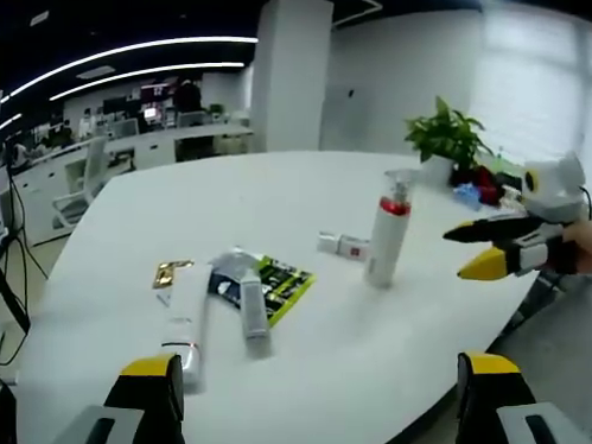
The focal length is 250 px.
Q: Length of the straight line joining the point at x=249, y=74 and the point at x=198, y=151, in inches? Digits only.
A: 116.4
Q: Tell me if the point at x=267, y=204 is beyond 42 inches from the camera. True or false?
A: False.
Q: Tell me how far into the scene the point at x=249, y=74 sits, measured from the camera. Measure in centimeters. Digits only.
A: 493.5
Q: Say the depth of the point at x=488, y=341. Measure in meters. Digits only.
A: 0.241
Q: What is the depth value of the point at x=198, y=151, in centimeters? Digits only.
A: 319.6
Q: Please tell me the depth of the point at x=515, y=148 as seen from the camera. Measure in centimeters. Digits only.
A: 149.2
